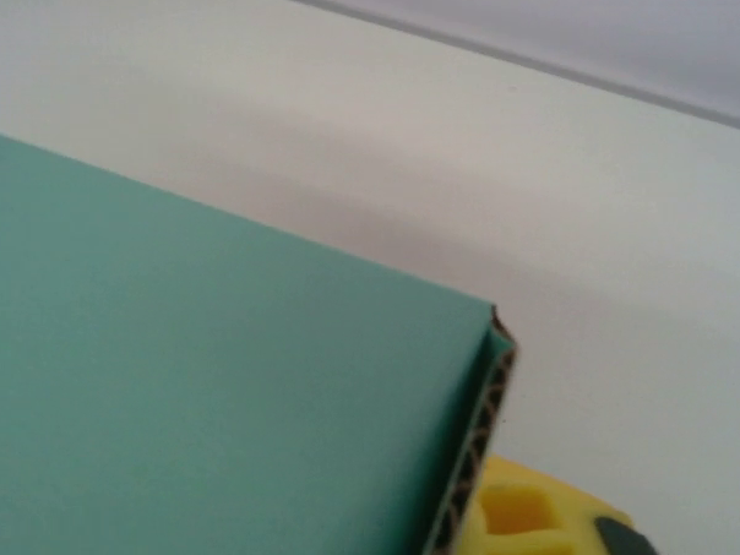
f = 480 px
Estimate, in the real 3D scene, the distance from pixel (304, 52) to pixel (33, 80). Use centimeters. 23.1 centimeters.
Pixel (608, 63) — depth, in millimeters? 404 millimeters.
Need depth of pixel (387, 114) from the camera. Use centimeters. 36.9 centimeters.
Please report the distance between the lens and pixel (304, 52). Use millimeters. 419 millimeters.
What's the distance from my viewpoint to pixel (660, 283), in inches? 11.0 inches.
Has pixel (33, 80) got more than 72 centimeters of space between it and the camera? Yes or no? No.
